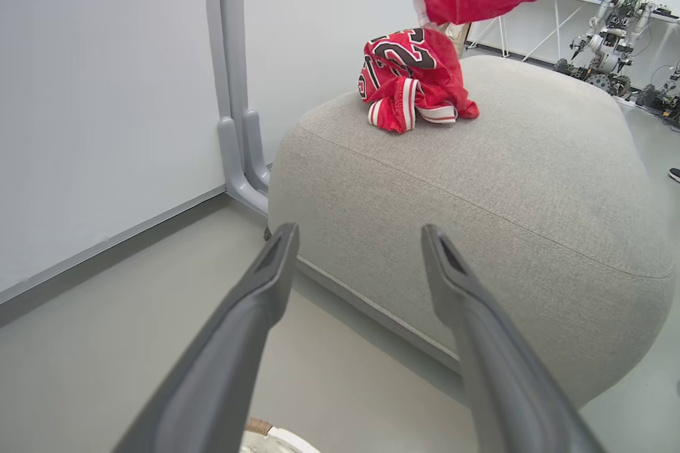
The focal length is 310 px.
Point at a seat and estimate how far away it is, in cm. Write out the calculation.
Position in the image: (483, 189)
Edges: (278, 150), (674, 272)
Span in the image = sqrt((674 - 278)**2 + (272 - 150)**2) = 414 px
Physical span ~ 52.0 cm
Distance from the camera = focal length * physical span / span in the image = 310 * 52.0 / 414 = 38.9 cm
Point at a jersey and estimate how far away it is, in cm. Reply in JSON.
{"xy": [413, 75], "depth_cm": 41.3}
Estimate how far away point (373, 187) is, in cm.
39.9
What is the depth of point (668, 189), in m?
1.34
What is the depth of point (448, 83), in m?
0.41
